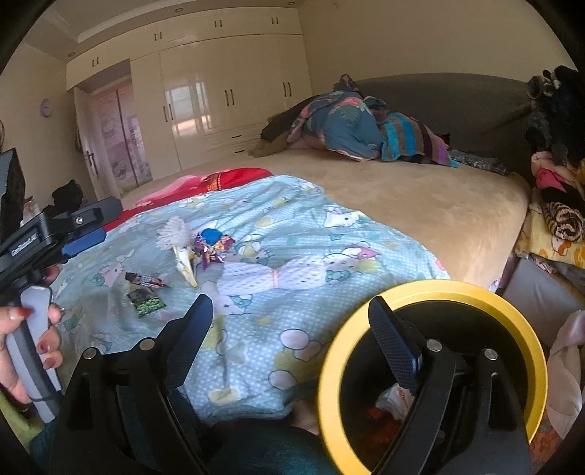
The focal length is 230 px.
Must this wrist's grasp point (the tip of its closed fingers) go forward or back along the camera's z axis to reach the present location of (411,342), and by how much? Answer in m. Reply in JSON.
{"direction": "back", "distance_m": 0.055}

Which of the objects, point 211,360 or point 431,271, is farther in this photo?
point 431,271

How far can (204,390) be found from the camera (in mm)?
204

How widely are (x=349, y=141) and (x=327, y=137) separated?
111mm

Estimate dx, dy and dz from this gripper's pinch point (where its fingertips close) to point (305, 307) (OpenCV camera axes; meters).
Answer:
(0.018, 0.050, 0.150)

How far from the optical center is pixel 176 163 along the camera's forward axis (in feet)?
8.29

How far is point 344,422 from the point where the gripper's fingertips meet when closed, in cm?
15.1

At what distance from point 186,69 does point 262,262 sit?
3003 mm

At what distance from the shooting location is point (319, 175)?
0.91 metres

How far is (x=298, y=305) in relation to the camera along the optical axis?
0.28 metres

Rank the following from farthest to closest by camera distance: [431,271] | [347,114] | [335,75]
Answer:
[335,75], [347,114], [431,271]

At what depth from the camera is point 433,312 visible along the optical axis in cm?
24.3

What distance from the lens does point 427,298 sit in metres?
0.25

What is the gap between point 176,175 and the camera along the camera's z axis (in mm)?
1539

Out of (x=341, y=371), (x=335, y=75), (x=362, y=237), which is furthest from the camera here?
(x=335, y=75)

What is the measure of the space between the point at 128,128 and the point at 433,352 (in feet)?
13.28

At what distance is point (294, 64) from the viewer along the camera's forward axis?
2.51m

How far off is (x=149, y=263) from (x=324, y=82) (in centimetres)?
311.1

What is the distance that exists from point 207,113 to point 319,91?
1.57m

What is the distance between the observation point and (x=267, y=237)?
449 millimetres

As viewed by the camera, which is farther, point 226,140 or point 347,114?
point 226,140

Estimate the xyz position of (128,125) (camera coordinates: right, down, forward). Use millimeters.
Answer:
(-2570, -1821, 2515)

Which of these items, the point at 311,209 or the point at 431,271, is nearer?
the point at 431,271

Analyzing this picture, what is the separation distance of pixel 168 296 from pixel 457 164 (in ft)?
4.17

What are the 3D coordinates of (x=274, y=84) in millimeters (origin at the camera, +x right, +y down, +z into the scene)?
(-222, -2151, 2564)

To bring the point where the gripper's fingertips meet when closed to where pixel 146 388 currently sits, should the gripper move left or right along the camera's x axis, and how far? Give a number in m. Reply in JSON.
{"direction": "left", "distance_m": 0.048}

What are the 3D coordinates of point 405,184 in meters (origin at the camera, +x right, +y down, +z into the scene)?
(0.400, -0.193, 0.693)
